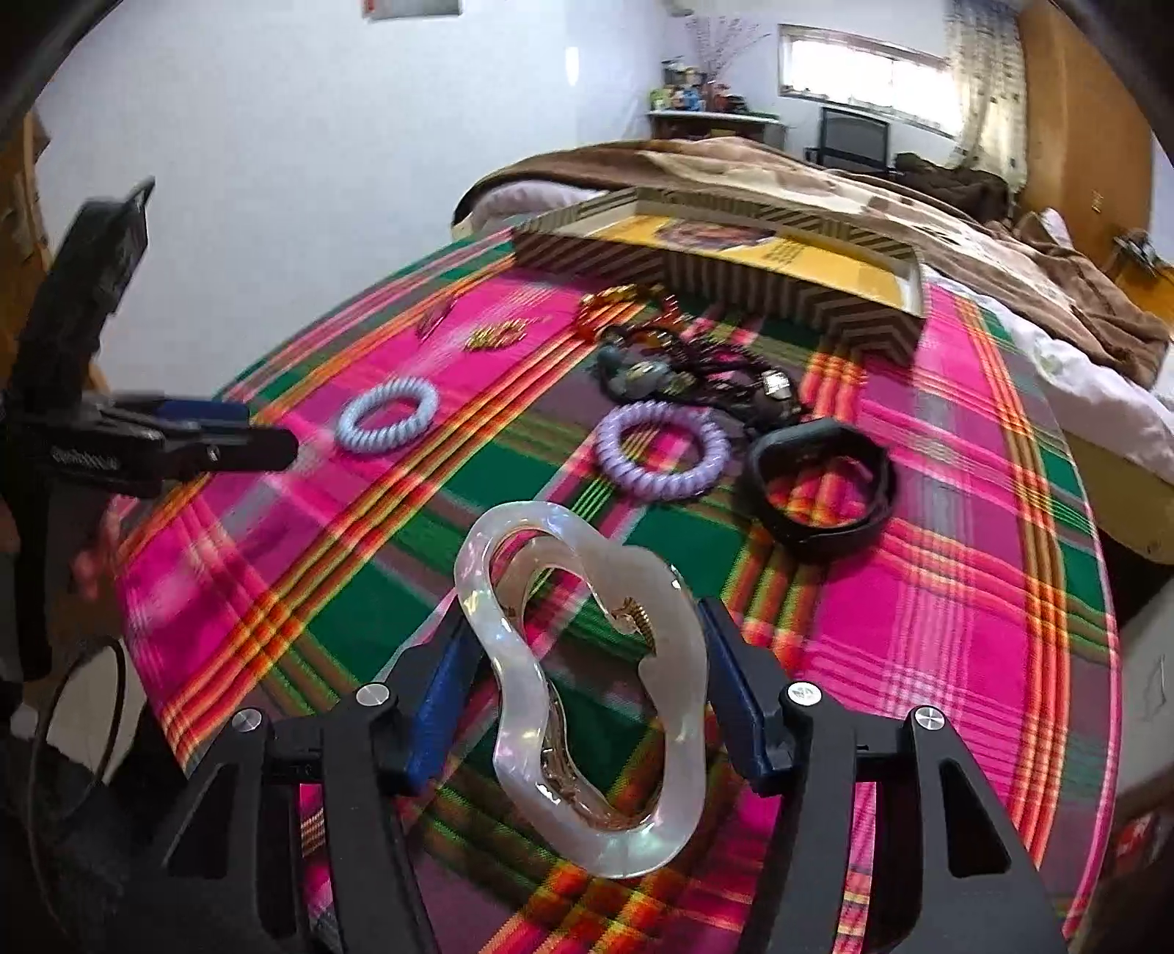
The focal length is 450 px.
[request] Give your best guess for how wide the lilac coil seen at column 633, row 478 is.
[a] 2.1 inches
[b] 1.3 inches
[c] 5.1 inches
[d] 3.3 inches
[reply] a
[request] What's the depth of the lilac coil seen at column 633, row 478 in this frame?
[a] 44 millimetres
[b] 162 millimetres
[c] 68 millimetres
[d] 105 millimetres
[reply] b
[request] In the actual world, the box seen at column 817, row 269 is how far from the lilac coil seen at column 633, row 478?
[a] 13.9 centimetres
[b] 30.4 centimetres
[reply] b
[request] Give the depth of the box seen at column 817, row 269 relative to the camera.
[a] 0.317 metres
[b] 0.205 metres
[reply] a
